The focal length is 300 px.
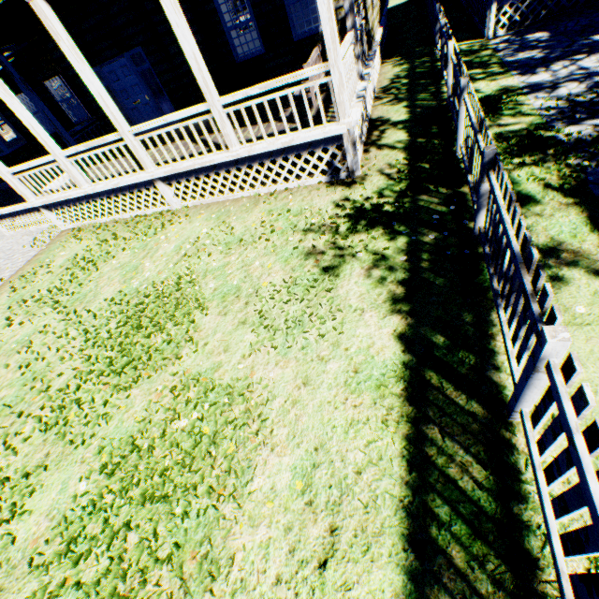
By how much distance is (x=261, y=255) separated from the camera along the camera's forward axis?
5645 millimetres

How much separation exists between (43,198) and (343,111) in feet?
31.2

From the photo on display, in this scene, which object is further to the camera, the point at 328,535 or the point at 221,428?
the point at 221,428

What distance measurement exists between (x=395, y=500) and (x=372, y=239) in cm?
363

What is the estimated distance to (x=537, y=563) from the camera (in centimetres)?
212

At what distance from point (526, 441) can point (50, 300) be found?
9.07m

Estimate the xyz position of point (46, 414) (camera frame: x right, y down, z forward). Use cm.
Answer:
(-390, 176, 461)

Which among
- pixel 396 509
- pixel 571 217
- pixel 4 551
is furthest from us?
pixel 571 217

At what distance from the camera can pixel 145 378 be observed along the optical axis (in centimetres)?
446

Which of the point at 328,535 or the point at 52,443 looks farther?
the point at 52,443

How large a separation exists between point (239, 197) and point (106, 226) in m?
4.65

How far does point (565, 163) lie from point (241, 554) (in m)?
6.72

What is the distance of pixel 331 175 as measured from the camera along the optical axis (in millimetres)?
6664

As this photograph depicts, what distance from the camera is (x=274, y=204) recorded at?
680cm

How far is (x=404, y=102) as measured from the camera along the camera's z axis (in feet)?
27.6

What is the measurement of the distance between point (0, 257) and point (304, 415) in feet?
41.9

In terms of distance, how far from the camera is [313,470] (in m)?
2.95

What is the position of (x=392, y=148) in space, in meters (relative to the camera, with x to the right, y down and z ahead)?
(2.13, -3.45, 6.84)

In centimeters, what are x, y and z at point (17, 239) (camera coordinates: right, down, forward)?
(-1053, -225, 1117)

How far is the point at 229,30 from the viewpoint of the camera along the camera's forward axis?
356 inches

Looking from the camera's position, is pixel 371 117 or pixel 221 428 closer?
pixel 221 428

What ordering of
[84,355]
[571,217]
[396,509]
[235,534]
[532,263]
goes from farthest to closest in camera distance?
[84,355]
[571,217]
[235,534]
[396,509]
[532,263]

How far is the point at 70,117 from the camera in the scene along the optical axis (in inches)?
488
